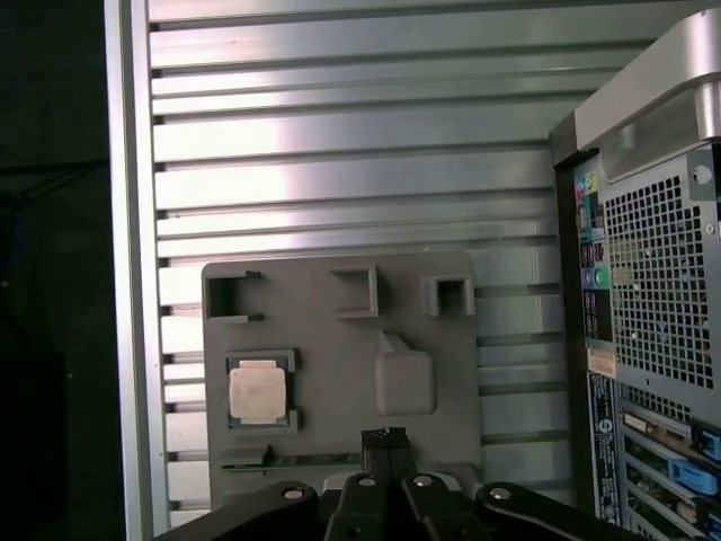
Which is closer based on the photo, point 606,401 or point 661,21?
point 606,401

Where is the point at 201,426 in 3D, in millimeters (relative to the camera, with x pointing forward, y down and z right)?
(364, 124, -129)

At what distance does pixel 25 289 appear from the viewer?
47.90 inches

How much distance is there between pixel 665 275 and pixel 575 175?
0.12 metres

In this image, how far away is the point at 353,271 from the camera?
0.33 meters

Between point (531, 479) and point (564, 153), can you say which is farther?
point (531, 479)

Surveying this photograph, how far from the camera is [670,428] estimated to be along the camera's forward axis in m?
0.26

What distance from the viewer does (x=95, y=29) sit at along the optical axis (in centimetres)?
124.3

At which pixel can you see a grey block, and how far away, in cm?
[403, 380], 21.8 cm

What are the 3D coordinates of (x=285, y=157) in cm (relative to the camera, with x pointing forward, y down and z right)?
(37.0, -9.8, -6.0)

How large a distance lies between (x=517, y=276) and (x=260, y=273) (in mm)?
209

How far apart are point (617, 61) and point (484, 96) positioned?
11.5cm

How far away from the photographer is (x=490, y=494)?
10.7 centimetres

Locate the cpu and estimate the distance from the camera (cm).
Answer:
(258, 395), 34.3 cm

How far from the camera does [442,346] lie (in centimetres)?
35.9

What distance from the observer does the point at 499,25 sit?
37.0 cm

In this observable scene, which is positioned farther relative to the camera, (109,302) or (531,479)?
(109,302)

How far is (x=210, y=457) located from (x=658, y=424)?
1.056 ft

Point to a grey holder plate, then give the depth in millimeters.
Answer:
(326, 338), 359 millimeters

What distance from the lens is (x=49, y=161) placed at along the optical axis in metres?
1.23
